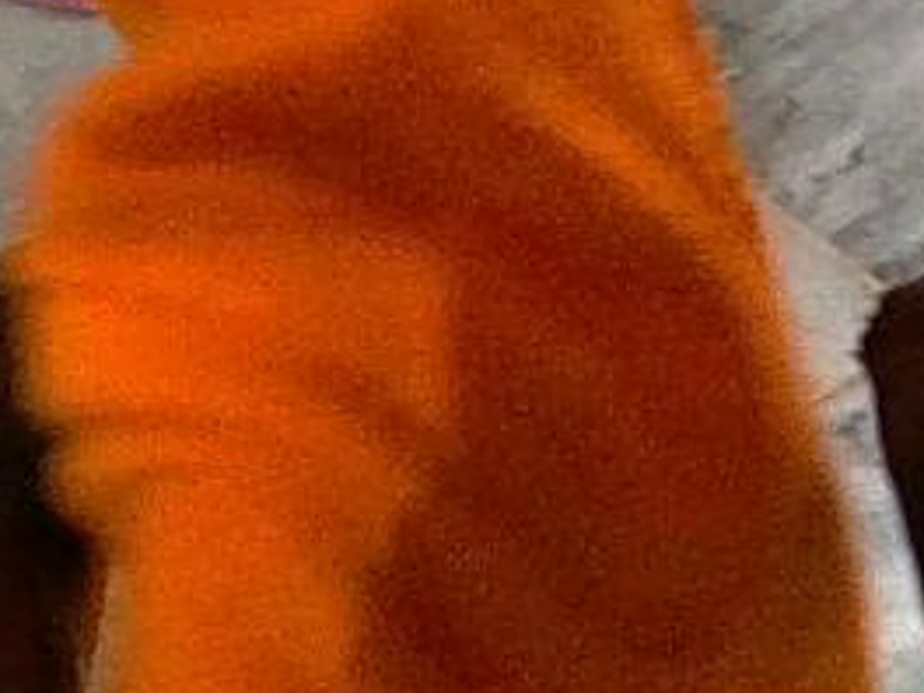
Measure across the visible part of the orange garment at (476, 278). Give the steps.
True span ≈ 4.2 cm
Opposite edges: (26, 339), (758, 240)
Span in pixels = √((758 - 26)² + (339 - 240)²) = 739 px
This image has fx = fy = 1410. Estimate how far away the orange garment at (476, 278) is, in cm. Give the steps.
Distance from the camera = focal length × true span / span in pixels = 1410 × 4.2 / 739 = 8.0 cm
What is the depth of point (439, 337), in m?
0.074
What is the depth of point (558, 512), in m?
0.078
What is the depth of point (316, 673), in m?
0.067
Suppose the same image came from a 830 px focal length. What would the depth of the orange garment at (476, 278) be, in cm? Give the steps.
Distance from the camera = focal length × true span / span in pixels = 830 × 4.2 / 739 = 4.7 cm
